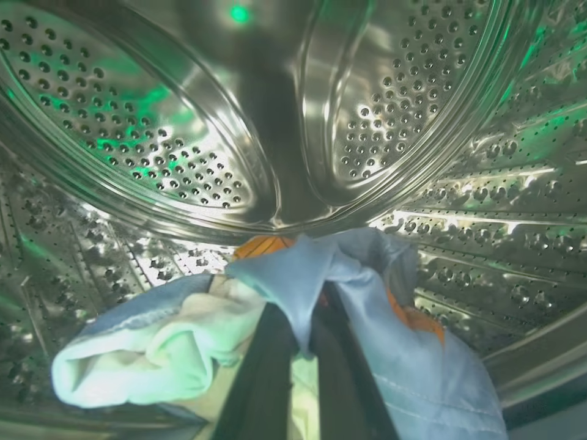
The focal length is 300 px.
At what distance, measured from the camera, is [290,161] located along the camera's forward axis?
0.33 metres

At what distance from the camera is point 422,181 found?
331 mm

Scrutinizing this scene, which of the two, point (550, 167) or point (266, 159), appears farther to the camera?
point (266, 159)

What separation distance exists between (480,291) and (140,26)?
1.129 ft

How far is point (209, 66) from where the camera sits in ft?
0.85

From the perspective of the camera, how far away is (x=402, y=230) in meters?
0.33

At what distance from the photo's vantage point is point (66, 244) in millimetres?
272

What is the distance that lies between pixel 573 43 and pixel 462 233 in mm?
171

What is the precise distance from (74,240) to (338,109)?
0.911 feet

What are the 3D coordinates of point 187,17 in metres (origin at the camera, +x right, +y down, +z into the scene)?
(-0.081, -0.155, 0.226)

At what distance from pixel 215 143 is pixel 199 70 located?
73mm

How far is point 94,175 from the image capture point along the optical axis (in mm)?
314

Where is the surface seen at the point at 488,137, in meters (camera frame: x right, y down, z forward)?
(0.185, -0.079, 0.272)

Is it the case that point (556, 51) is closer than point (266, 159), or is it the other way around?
point (556, 51)

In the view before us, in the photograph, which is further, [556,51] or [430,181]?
[430,181]

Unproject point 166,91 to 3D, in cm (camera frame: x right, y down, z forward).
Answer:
(-11.8, -11.9, 28.0)

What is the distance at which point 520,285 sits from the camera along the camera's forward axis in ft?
0.71

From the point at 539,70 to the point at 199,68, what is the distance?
0.29 m

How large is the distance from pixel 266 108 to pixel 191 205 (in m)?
0.14

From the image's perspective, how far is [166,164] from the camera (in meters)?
0.32

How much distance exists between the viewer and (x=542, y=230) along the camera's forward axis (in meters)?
0.21
